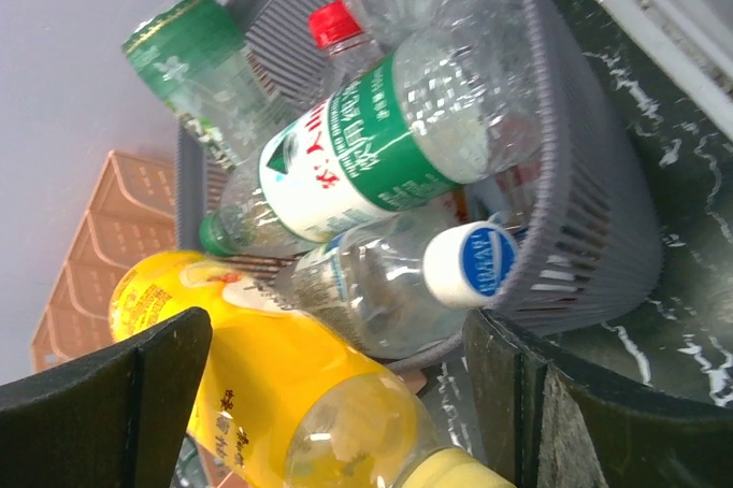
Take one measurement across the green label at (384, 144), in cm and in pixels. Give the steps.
Physical size ≈ 5.8 cm
Edges: (352, 82), (416, 205)
Size in the image = sqrt((416 - 352)^2 + (205 - 82)^2) = 139 px
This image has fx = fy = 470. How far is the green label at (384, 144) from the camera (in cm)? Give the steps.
Distance from the camera = focal length * physical size / size in the image = 470 * 5.8 / 139 = 19.6 cm
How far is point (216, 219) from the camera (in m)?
0.270
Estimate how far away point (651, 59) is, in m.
0.402
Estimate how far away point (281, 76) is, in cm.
34.2
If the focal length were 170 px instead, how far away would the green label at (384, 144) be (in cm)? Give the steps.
Distance from the camera = focal length * physical size / size in the image = 170 * 5.8 / 139 = 7.1 cm
